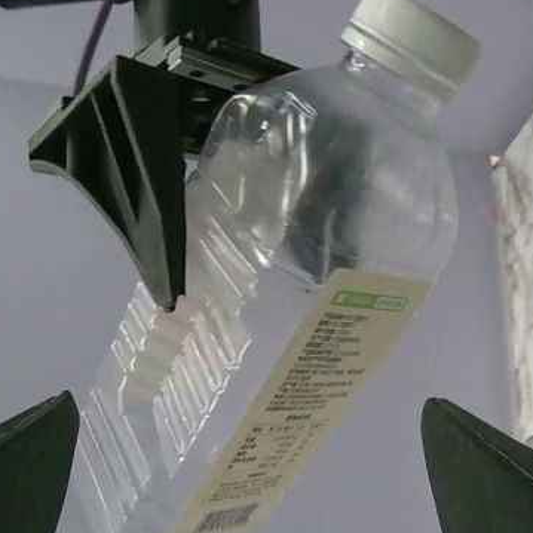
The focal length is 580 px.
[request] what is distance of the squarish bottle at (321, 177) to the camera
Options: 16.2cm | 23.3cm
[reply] 16.2cm
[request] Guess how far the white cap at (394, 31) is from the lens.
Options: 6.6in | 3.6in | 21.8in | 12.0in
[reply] 6.6in
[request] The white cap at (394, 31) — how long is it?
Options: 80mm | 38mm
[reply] 38mm
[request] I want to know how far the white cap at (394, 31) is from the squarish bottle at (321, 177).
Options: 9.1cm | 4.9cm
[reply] 4.9cm
